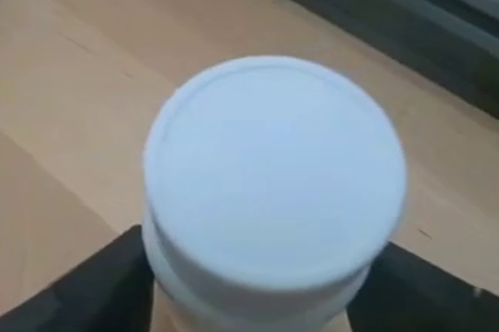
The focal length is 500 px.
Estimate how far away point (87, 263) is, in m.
0.09
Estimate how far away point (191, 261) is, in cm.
7.1
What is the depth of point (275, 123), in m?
0.08
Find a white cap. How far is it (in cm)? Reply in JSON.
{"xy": [278, 179], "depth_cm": 7.3}
